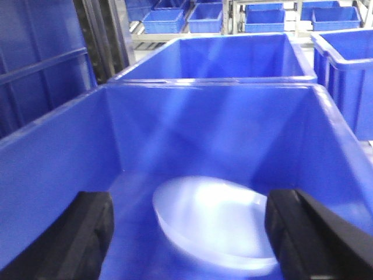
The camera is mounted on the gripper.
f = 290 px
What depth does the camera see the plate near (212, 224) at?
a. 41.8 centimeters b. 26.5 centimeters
a
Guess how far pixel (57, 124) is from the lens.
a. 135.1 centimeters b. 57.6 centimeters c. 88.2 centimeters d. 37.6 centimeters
d
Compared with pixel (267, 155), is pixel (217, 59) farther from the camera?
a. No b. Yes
b
